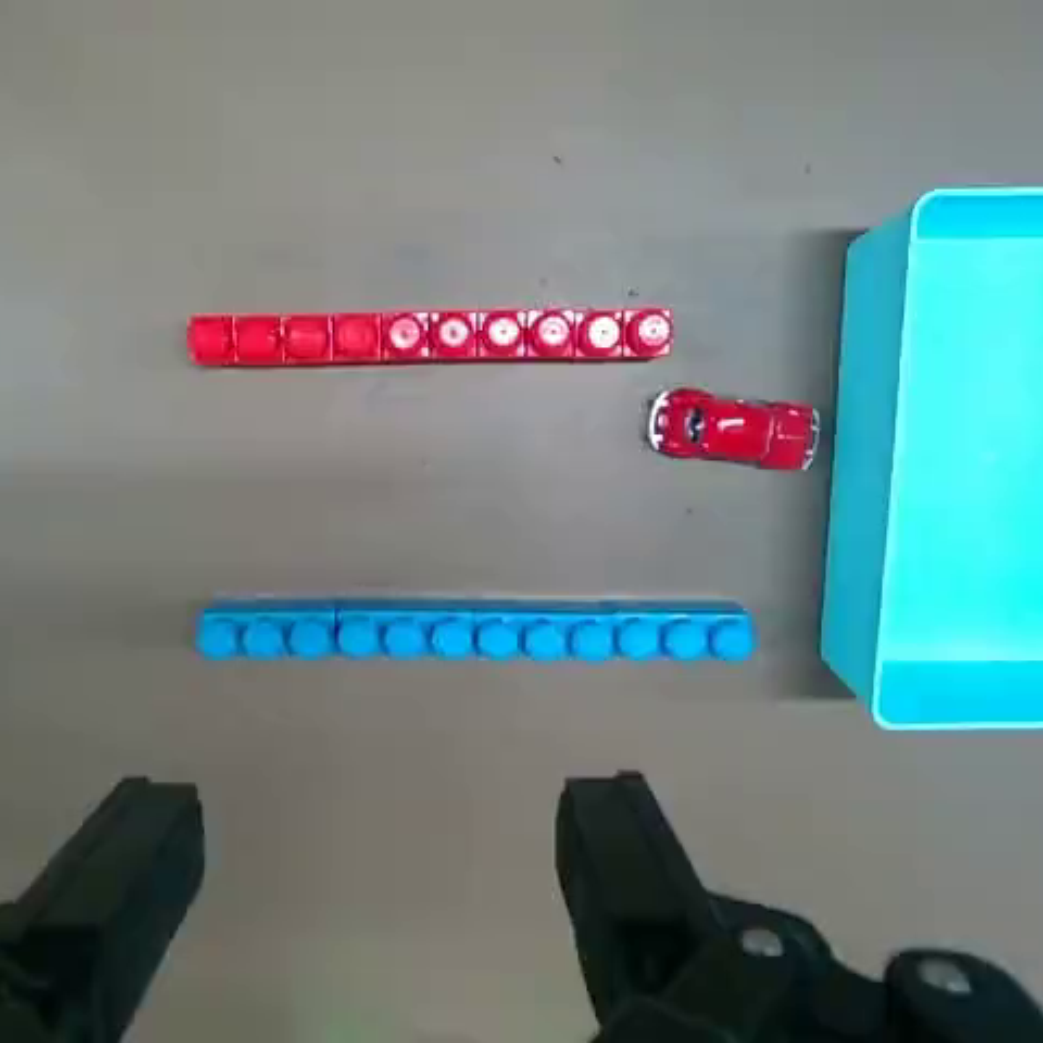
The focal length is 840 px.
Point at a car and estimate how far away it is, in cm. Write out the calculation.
Pixel: (694, 422)
Opposite edges: (647, 417), (818, 439)
Span in pixels = √((818 - 647)² + (439 - 417)²) = 172 px
Physical span ≈ 11.3 cm
Depth = focal length · physical span / span in pixels = 840 · 11.3 / 172 = 55.2 cm
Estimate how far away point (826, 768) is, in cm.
63.1
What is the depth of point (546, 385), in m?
0.58
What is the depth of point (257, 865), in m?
0.65
